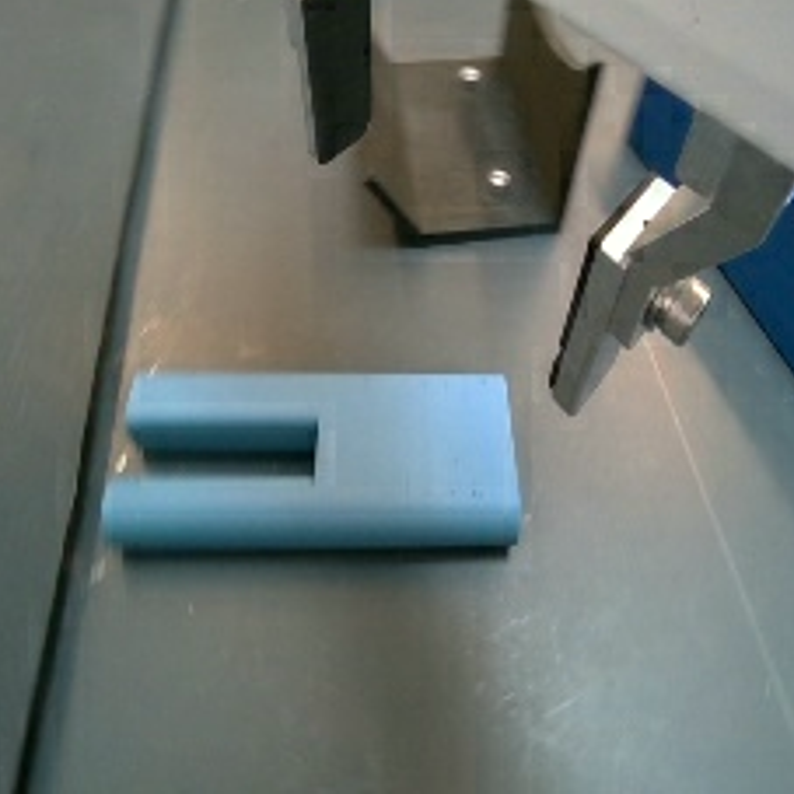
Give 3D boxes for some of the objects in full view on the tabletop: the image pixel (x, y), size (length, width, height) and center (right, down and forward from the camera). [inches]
light blue plastic block: [403, 459], [5.8, 2.0, 0.8], [-1.2, 0.6, 8.5] in

